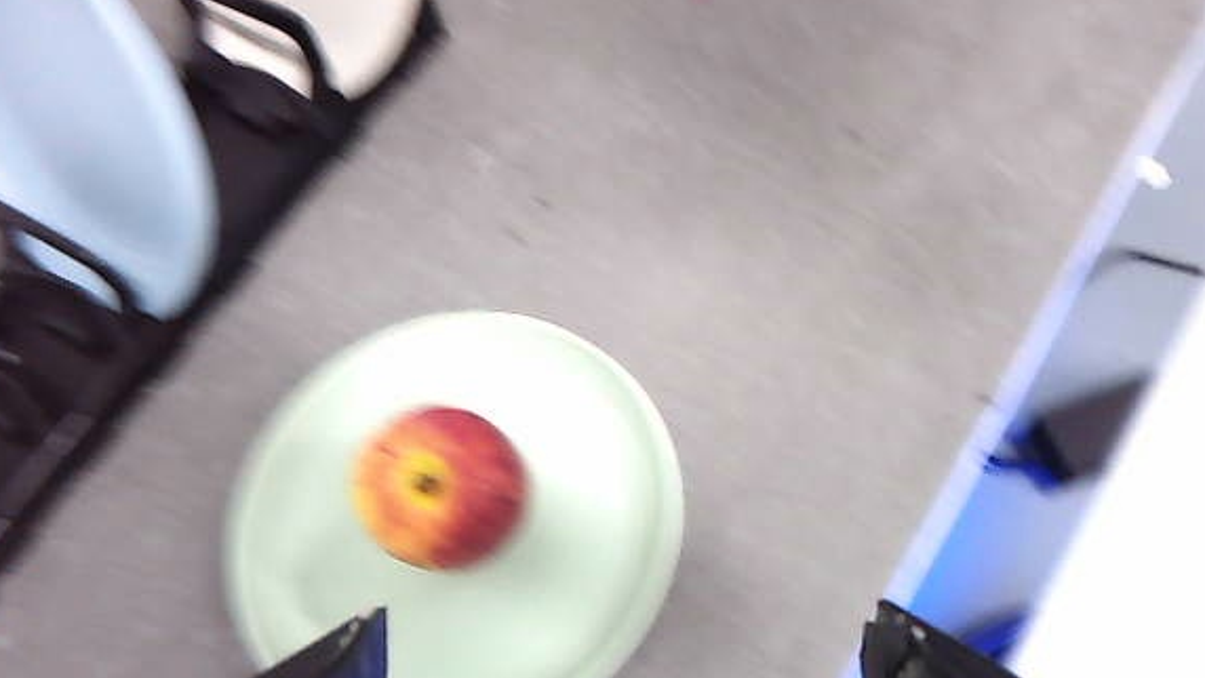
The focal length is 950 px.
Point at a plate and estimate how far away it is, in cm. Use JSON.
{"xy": [571, 569], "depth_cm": 43.0}
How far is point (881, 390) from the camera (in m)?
0.445
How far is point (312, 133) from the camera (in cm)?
52.0
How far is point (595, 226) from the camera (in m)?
0.499
